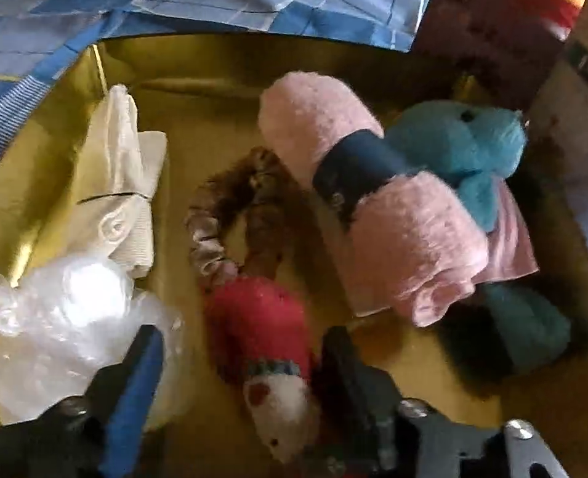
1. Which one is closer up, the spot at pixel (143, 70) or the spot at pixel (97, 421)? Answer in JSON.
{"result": "spot at pixel (97, 421)"}
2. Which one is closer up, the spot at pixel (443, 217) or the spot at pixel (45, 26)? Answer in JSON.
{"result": "spot at pixel (443, 217)"}
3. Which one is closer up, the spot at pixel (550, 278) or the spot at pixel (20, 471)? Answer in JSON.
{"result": "spot at pixel (20, 471)"}
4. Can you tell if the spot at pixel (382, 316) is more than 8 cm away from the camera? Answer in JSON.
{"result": true}
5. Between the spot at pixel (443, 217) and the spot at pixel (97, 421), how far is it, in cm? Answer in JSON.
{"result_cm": 12.7}
